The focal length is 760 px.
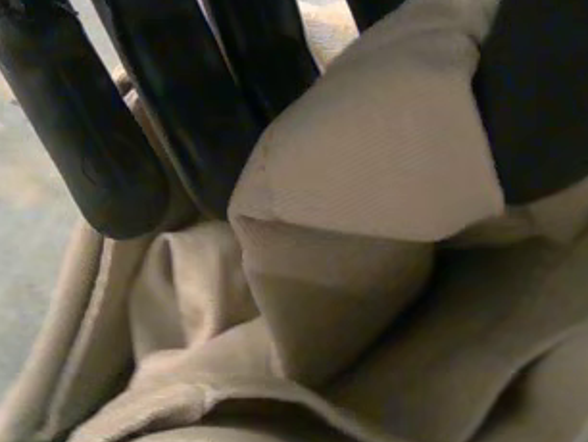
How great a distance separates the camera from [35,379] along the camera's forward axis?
0.758ft

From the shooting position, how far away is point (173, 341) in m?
0.215

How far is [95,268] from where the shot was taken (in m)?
0.213

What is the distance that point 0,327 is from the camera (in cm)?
40.6

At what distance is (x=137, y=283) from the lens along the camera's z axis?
0.707 ft

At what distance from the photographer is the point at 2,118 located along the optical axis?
0.412 metres

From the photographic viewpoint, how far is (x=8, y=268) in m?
0.409
